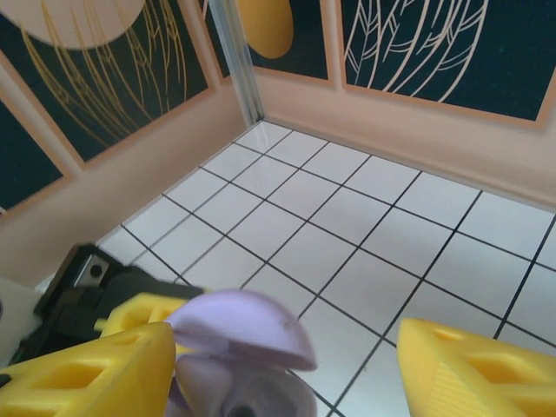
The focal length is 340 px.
<question>I need the distance from the fingertips to the lid @ 241,325.</question>
<answer>roughly 0.5 inches</answer>
